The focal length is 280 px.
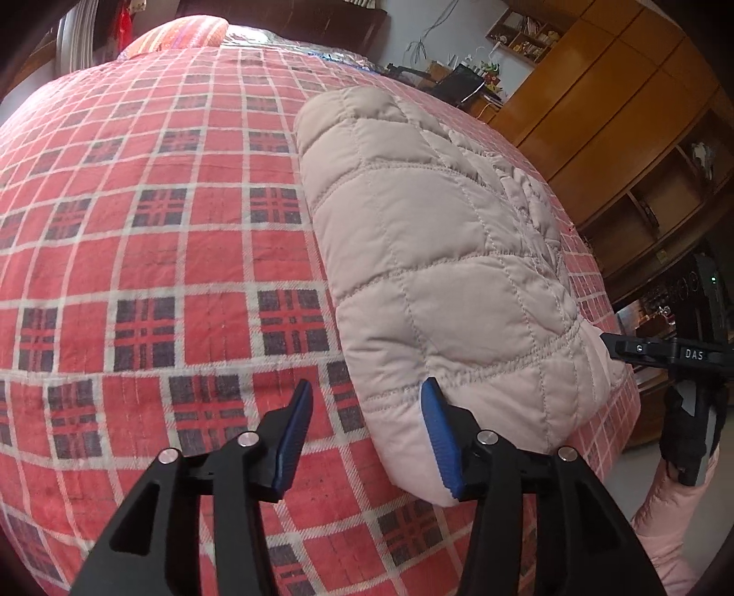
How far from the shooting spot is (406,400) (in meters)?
0.120

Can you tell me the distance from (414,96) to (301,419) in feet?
2.272

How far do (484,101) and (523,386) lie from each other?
2375 mm

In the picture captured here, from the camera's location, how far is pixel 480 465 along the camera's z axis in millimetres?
69

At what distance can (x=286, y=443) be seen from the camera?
78 mm

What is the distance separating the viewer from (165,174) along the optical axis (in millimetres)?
168

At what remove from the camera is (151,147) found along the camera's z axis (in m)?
0.173

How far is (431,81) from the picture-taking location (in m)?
1.803

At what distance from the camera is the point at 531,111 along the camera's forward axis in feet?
4.194

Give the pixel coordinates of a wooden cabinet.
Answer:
[609,115]

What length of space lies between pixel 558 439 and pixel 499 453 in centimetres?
9.5

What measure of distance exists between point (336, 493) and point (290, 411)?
0.255ft

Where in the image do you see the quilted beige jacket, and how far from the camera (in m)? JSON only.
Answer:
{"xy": [440, 256], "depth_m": 0.131}

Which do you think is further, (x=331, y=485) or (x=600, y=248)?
(x=600, y=248)

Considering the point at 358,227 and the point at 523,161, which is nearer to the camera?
the point at 358,227

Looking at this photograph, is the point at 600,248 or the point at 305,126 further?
the point at 600,248

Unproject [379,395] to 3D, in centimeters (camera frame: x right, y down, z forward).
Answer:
(0.6, 3.8, 12.6)

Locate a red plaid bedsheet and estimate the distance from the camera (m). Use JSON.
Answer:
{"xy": [150, 256], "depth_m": 0.139}

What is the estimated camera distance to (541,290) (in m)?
0.138

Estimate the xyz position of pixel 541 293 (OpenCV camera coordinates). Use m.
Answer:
(0.099, -0.011, 0.137)
